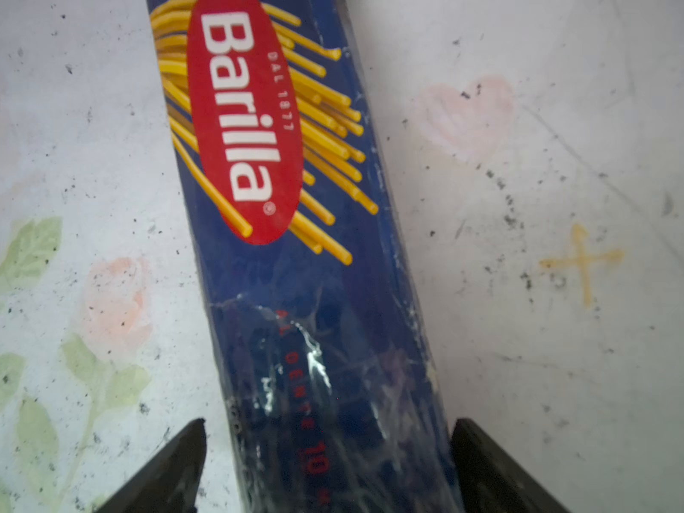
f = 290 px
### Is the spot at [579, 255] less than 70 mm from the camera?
nope

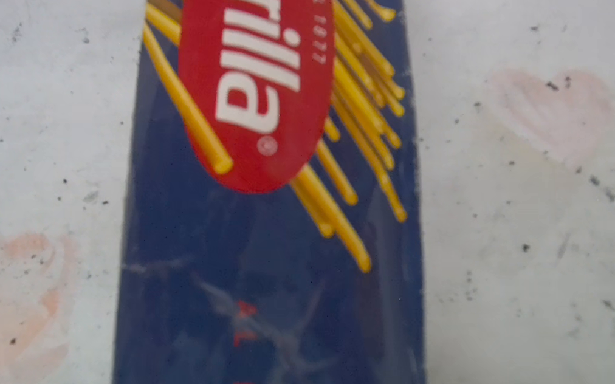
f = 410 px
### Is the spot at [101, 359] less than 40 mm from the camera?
nope

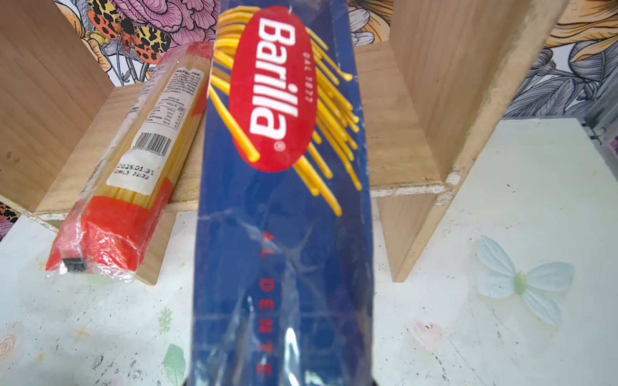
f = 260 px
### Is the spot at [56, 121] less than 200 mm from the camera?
nope

